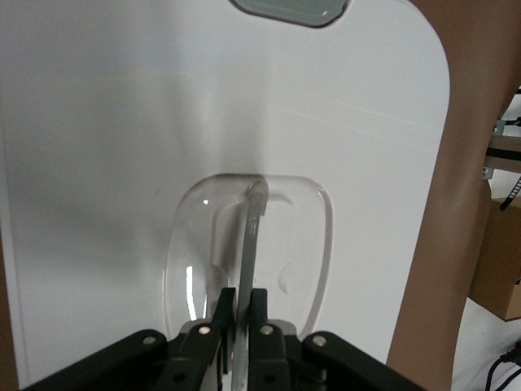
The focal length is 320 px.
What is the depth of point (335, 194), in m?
0.184
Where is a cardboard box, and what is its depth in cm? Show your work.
Location: (496, 284)
Edges: (494, 199), (494, 314)
Span in pixels = 314 − 199 = 115 px
Physical span ≈ 17.1 cm
Depth = focal length × physical span / span in pixels = 320 × 17.1 / 115 = 47.6 cm
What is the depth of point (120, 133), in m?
0.138
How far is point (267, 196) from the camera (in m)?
0.174
